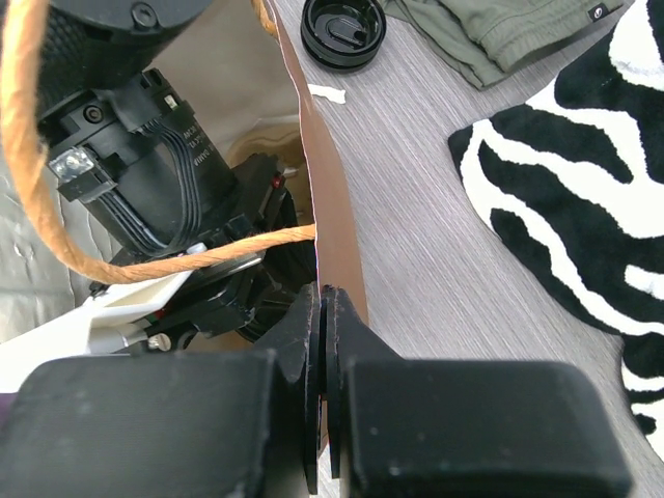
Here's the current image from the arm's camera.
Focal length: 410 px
**Question:** How far back is pixel (530, 320) relative to pixel (227, 309), as seen by the camera? No need to be exact. Tell me briefly.
**Answer:** by 0.27 m

**Question:** Is it the case that pixel (159, 26) lies farther from the camera than pixel (634, 399)?
**Answer:** No.

**Question:** Is pixel (587, 184) more than 0.23 m from where the picture was taken?
**Answer:** Yes.

**Question:** Work out how far pixel (397, 33) is from the camera's viewpoint. No need to be exact. Tell me briefly.
**Answer:** Close to 0.47 m.

**Question:** Taking 0.3 m as the threshold, is pixel (107, 190) beyond it from the camera?
**Answer:** No.

